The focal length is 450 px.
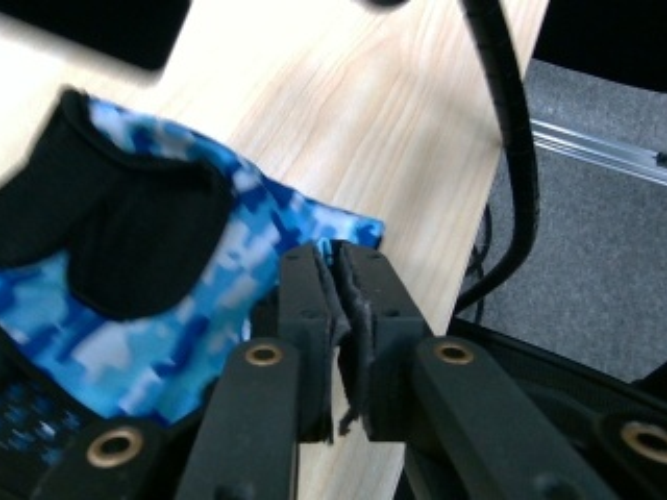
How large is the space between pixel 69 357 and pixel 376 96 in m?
0.15

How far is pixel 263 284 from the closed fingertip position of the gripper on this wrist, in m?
0.02

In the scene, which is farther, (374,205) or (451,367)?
(374,205)

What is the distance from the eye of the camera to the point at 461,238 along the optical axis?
162mm

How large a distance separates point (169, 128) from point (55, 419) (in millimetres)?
89

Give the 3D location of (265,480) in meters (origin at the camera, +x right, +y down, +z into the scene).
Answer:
(-0.007, 0.025, 0.048)

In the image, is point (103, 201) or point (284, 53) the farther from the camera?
point (284, 53)

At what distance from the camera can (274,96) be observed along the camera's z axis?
19.0cm

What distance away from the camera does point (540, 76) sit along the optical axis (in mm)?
1325

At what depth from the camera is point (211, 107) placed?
0.18 metres

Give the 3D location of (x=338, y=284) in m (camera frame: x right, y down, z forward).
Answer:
(0.001, 0.008, 0.101)

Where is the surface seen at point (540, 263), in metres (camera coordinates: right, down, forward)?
(0.440, 0.029, 1.006)

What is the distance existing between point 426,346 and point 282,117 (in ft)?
0.44

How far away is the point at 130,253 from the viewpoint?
12.8 centimetres

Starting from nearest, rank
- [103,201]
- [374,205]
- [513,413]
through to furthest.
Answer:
[513,413] → [103,201] → [374,205]

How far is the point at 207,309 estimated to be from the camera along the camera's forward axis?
0.12 metres

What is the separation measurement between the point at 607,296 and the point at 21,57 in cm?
107.7

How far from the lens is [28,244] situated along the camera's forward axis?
0.386 feet

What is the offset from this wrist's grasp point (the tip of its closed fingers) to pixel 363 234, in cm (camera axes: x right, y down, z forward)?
(1.0, -1.2, 3.1)

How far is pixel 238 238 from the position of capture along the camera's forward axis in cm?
13.5

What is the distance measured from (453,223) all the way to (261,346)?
0.363 ft

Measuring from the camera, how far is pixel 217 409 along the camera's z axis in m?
0.06

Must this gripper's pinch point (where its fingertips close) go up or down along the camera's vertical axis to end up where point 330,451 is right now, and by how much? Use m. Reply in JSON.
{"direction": "down", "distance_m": 0.047}

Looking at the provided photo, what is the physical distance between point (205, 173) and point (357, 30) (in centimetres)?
12.6

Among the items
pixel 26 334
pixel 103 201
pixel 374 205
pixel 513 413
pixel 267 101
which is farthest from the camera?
pixel 267 101

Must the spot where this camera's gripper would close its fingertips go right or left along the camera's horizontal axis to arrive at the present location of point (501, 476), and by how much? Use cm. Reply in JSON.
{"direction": "right", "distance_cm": 1.8}
